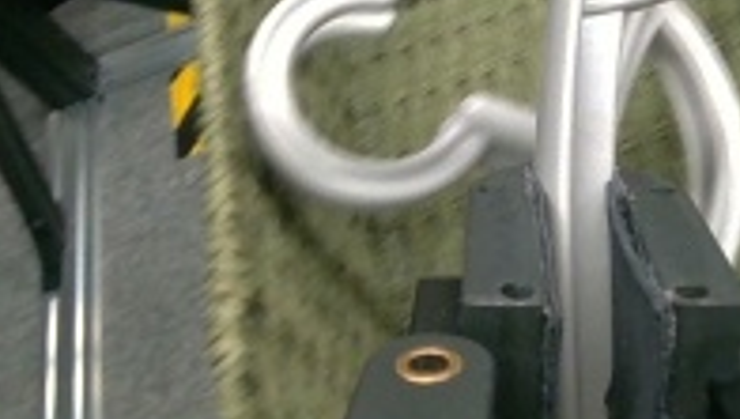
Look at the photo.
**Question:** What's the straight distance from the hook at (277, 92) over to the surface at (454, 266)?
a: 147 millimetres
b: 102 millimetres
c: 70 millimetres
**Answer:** b

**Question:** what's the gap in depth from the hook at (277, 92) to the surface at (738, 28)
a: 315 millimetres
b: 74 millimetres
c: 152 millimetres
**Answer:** b

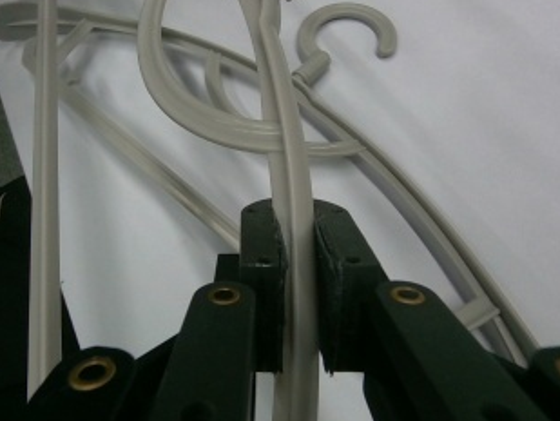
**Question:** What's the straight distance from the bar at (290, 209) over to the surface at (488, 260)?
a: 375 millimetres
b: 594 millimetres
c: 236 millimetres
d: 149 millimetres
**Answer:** d

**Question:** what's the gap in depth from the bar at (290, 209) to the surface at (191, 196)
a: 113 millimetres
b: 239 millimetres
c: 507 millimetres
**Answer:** a

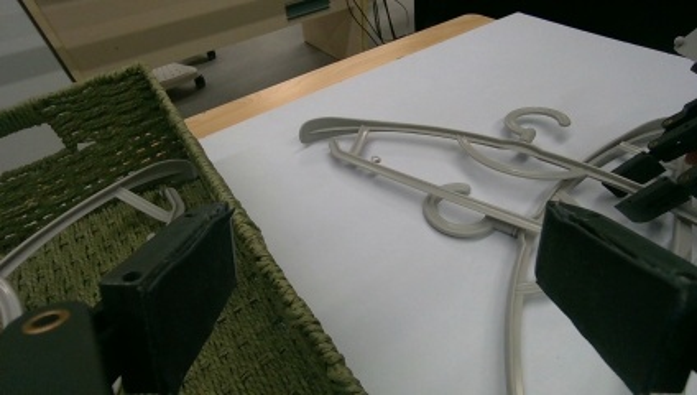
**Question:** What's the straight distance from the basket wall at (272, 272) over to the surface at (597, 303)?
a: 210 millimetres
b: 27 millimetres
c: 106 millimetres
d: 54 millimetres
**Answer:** c

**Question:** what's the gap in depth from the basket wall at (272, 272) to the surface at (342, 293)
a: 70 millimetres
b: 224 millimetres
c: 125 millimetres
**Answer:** c

